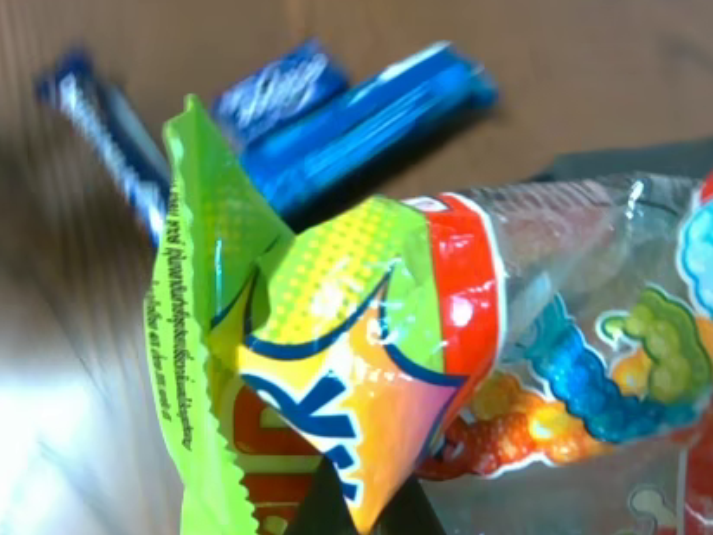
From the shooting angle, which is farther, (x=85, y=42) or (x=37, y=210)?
(x=85, y=42)

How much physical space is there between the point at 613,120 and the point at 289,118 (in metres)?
0.215

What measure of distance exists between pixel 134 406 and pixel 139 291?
62 millimetres

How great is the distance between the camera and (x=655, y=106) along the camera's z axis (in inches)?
14.94

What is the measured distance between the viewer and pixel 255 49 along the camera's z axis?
0.363m

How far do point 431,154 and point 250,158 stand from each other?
0.378ft

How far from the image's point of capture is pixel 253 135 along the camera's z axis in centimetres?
31.6

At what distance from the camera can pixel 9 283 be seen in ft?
0.993

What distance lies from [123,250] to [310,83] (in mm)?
144

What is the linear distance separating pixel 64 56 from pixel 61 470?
0.246 metres

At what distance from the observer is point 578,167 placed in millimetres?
359

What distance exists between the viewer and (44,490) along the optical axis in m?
0.273

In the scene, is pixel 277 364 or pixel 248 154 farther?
pixel 248 154

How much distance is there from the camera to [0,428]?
0.280 metres

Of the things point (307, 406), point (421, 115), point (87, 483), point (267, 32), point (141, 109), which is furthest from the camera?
point (267, 32)

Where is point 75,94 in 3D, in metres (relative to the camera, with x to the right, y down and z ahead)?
(-0.156, -0.096, 0.312)

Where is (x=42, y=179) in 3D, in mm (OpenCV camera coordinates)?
(-181, -51, 323)

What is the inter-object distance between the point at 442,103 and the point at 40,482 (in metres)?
0.289

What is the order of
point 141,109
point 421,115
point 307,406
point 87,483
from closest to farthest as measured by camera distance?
1. point 307,406
2. point 87,483
3. point 421,115
4. point 141,109

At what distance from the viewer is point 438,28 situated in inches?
15.03

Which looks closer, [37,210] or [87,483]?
[87,483]

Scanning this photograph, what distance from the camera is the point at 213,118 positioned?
319mm

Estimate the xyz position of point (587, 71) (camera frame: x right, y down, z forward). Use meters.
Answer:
(0.157, -0.133, 0.383)
